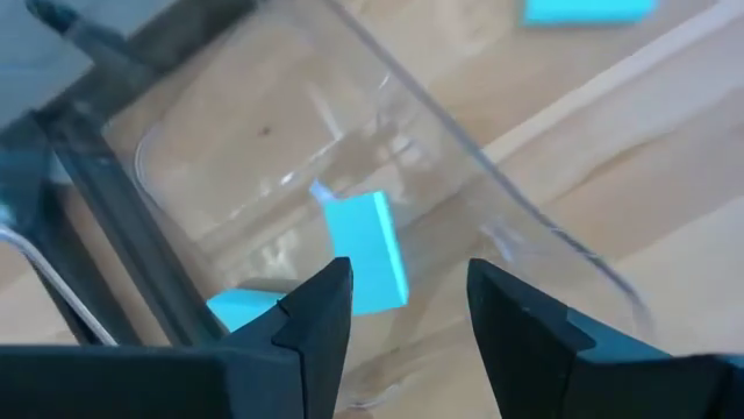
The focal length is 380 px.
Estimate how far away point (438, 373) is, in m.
0.223
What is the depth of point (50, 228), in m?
0.239
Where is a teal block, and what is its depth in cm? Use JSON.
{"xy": [238, 304], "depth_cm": 21.2}
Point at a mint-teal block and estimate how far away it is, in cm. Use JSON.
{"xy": [360, 222], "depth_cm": 20.2}
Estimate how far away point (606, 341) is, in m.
0.061
